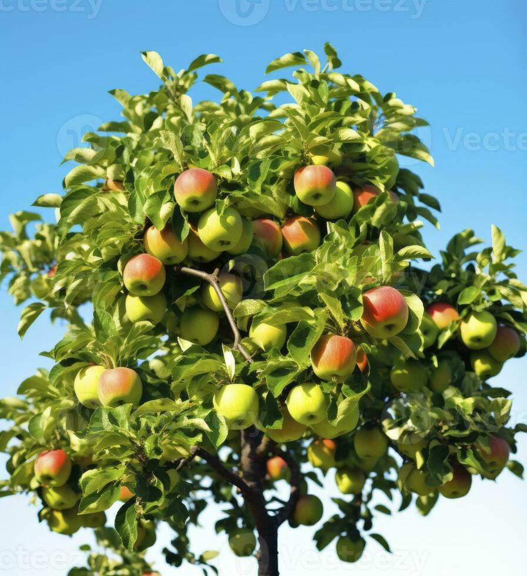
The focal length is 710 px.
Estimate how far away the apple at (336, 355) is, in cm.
333.2
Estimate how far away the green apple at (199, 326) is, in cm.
415.2
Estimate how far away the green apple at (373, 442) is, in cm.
516.8
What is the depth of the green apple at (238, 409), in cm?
341.2
